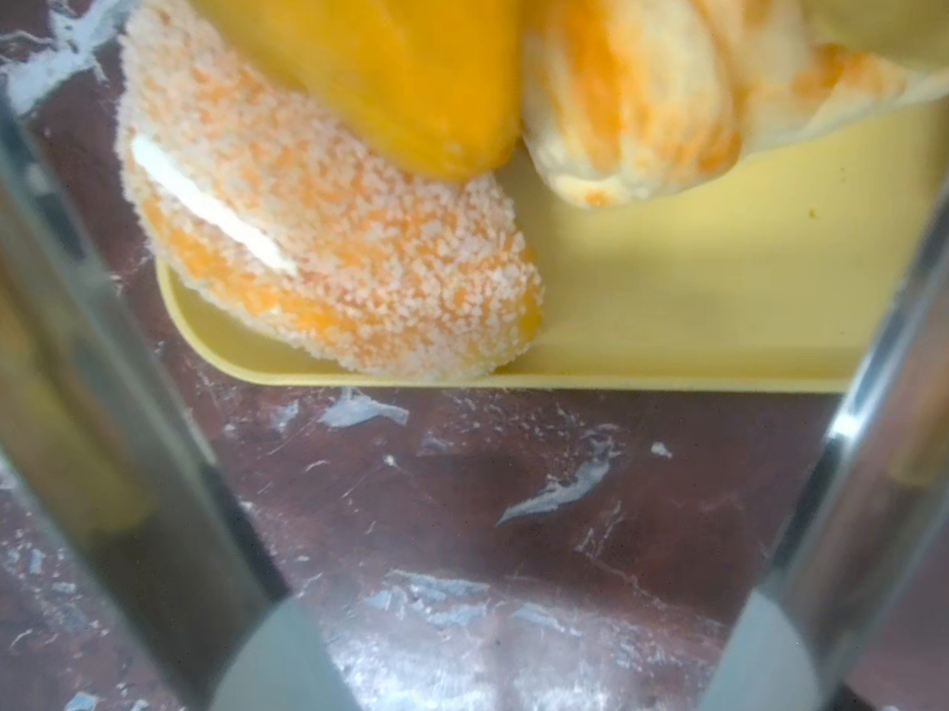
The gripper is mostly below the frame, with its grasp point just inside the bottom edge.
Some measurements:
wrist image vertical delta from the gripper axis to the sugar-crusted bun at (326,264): 6.5 cm up
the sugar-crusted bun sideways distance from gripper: 4.2 cm to the left
